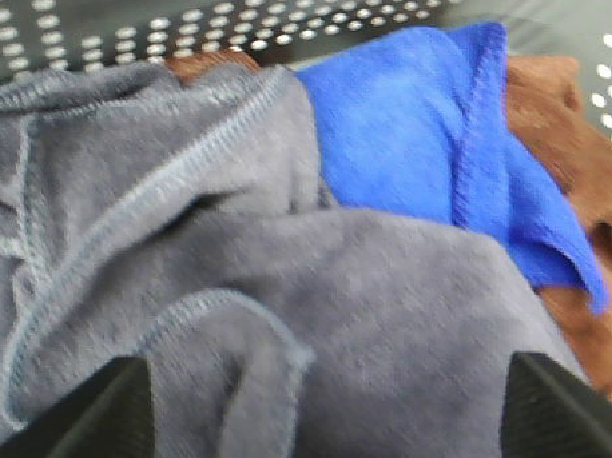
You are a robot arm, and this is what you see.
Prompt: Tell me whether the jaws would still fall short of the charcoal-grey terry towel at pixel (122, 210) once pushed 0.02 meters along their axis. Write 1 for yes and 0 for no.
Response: 1

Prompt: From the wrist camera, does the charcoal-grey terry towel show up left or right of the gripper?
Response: left

